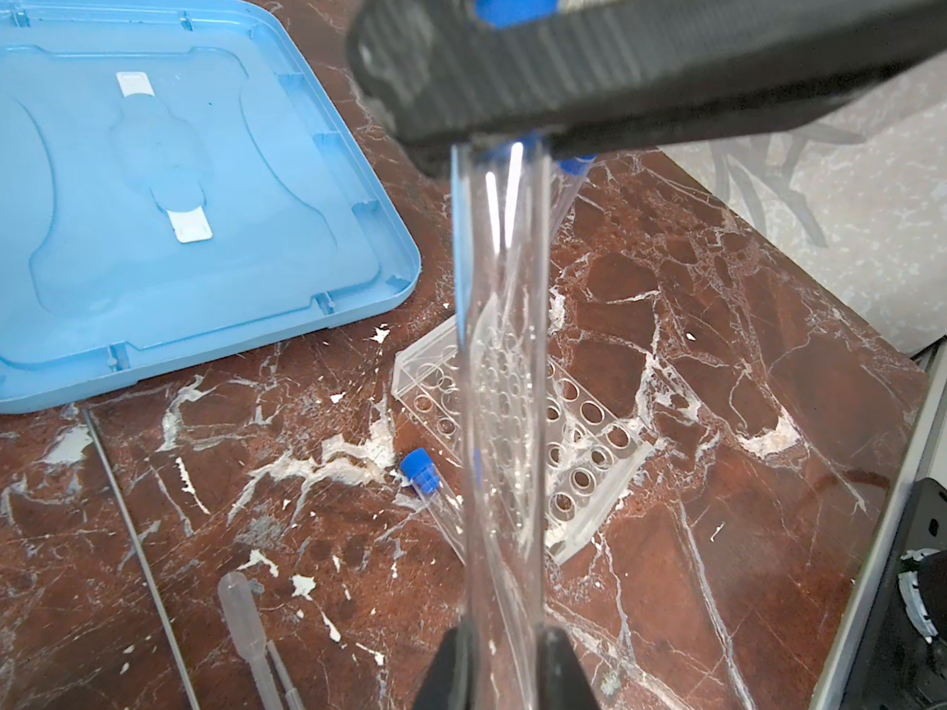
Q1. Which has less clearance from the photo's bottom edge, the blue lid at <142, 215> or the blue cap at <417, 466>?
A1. the blue cap

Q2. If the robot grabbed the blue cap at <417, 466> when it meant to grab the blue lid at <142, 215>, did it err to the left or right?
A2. right

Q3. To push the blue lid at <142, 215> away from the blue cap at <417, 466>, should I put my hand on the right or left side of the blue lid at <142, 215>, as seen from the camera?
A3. right

